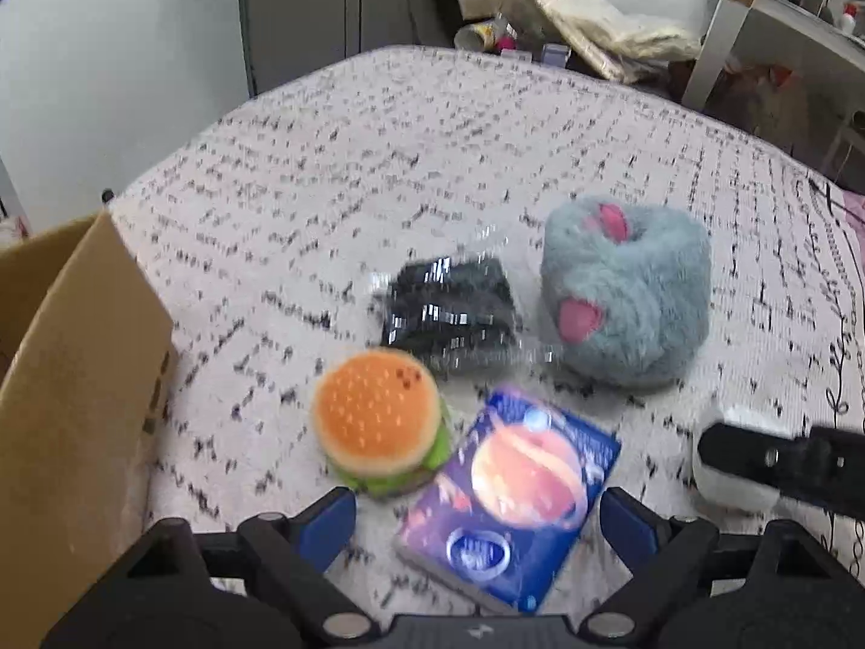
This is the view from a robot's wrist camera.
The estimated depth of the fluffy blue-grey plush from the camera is 15.4 centimetres.
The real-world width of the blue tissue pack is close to 4.9 centimetres.
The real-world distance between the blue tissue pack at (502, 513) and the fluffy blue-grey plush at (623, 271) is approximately 9.5 centimetres.
